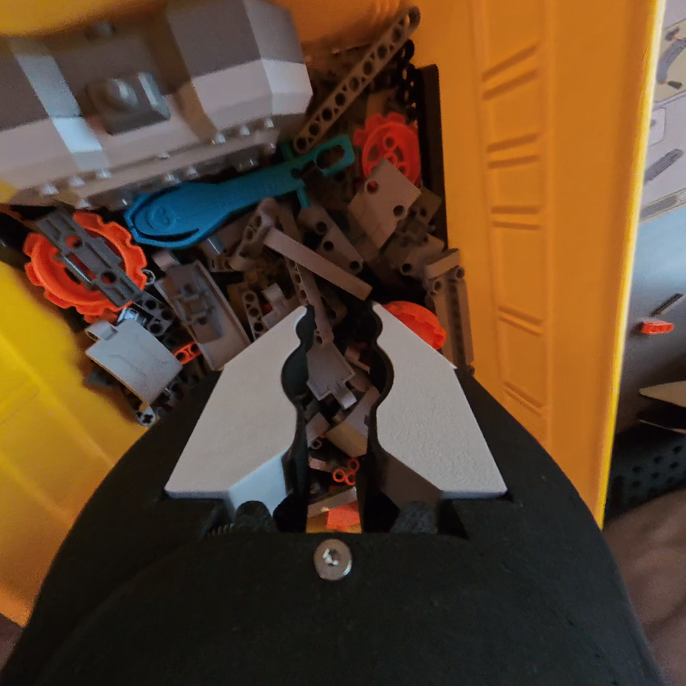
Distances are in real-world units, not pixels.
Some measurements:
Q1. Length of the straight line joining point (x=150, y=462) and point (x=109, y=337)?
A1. ~94 millimetres

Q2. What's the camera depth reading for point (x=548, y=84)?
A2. ~96 millimetres

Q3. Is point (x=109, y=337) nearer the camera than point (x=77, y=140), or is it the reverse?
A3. Point (x=77, y=140)

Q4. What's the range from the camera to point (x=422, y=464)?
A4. ~69 millimetres

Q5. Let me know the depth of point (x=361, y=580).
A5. ~49 millimetres

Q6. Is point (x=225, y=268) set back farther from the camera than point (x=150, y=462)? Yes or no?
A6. Yes

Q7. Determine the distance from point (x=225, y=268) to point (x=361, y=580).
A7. ~144 millimetres

